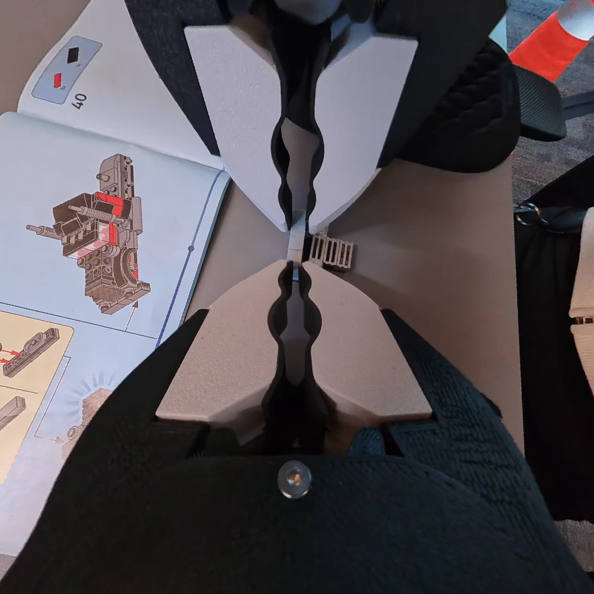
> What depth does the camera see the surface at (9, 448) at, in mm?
125 mm
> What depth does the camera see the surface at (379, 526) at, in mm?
46 mm
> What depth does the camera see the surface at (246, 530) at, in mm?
45 mm
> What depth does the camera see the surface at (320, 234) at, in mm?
163 mm
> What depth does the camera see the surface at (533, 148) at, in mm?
1235 mm
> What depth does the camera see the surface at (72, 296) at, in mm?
141 mm
